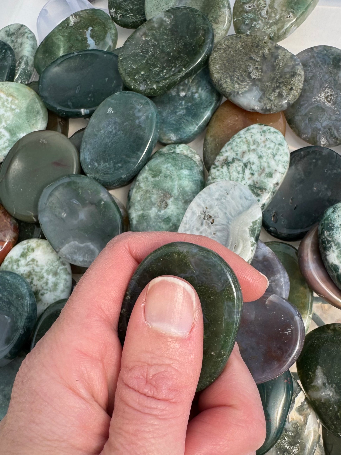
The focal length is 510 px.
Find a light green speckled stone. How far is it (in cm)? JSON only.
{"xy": [253, 161], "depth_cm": 21.0}
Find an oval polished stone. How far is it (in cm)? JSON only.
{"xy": [208, 292], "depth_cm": 14.9}
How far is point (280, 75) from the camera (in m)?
0.218
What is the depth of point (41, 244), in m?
0.231
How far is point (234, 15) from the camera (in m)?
0.246
